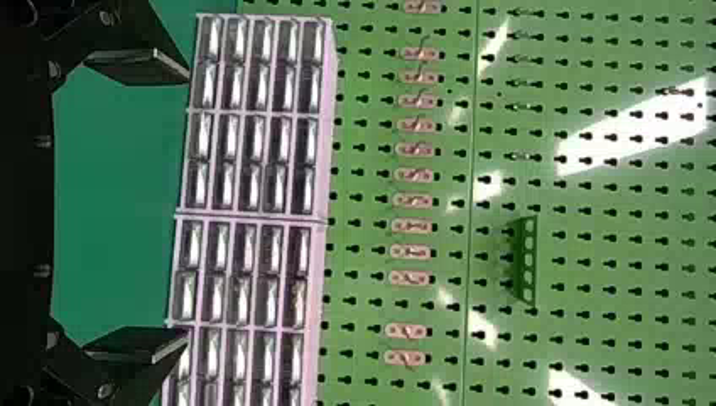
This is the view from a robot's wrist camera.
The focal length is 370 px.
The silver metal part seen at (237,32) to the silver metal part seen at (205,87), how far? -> The silver metal part seen at (205,87) lies at a distance from the silver metal part seen at (237,32) of about 10.2cm.
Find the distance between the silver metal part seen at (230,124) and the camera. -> By my estimate, the silver metal part seen at (230,124) is 57.0cm from the camera.
